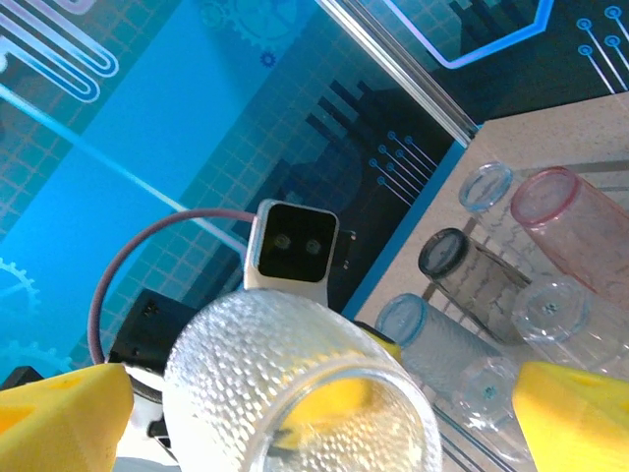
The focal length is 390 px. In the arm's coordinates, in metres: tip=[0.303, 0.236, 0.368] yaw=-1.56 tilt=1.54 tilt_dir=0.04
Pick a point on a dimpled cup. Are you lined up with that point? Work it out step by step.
Dimpled cup: pixel (295, 383)
Where the gripper would land, going straight down: (321, 382)
Offset right in the image ≈ 0.000 m
Offset up in the image ≈ -0.005 m
Image right, in the arm's axes = (cos(yaw), sin(yaw)) = (cos(-1.56), sin(-1.56)) = (0.011, -1.000)
Image up, in the arm's axes = (-sin(yaw), cos(yaw)) = (1.000, 0.011)
Move = offset right * image right + offset up * image up = 0.000 * (0.011, -1.000) + (-0.005) * (1.000, 0.011) = (-0.005, 0.000) m
Target = tip + move = (0.303, 0.236) + (-0.005, 0.000) = (0.298, 0.236) m
Distance to move = sqrt((-0.005)^2 + 0.000^2) = 0.005 m
Lined up (within 0.02 m)? 0.005 < 0.02, so yes
